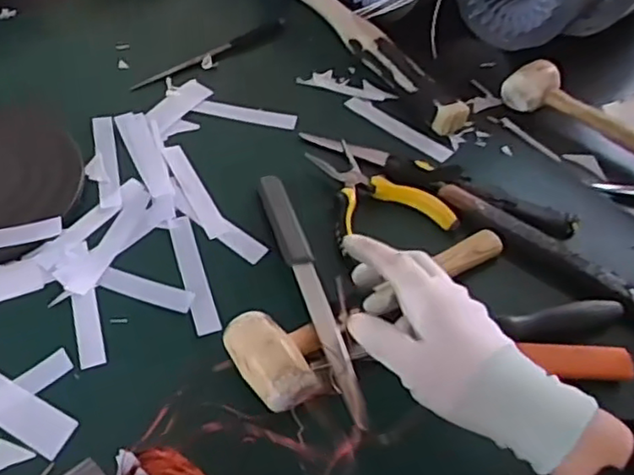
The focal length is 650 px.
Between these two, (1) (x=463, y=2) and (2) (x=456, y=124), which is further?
(1) (x=463, y=2)

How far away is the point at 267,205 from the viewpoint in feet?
2.056

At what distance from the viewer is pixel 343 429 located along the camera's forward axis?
46.2cm

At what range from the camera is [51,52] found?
76.7cm

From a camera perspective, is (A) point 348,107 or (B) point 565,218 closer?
(B) point 565,218

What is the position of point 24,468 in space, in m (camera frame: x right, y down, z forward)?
(-0.214, 0.170, 0.453)

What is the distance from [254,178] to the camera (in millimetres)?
650

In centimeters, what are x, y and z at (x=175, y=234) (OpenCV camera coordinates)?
(-13.3, -0.3, 60.0)

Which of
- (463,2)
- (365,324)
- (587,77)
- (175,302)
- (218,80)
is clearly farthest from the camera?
(587,77)

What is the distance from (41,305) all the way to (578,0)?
0.725 meters

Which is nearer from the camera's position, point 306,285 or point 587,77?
point 306,285

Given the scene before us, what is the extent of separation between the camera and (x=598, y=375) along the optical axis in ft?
1.801

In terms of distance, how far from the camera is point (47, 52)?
76.6 centimetres

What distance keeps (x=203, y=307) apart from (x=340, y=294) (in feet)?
0.387

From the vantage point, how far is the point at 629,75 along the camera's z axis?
96.8 cm

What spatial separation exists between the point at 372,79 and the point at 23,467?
1.874ft

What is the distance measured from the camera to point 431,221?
648 mm

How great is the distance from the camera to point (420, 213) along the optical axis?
65.0 cm

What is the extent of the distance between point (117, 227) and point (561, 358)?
1.318ft

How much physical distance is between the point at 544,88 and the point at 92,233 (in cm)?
53.8

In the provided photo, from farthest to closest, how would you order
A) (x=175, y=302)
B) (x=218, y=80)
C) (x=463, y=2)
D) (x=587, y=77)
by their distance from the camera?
(x=587, y=77)
(x=463, y=2)
(x=218, y=80)
(x=175, y=302)

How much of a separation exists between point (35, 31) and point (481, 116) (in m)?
0.560

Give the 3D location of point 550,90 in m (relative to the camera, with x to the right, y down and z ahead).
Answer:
(0.266, -0.169, 0.794)
